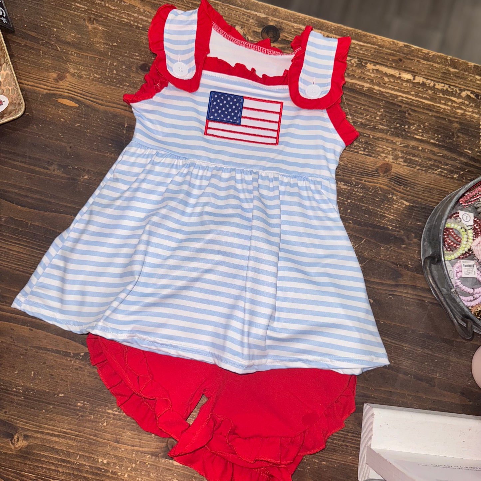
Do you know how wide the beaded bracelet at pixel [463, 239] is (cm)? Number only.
4.6
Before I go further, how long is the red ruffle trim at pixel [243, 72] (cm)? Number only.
10.4
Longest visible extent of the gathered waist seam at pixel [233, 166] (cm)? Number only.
26.2
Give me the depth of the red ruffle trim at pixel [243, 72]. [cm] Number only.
72.4
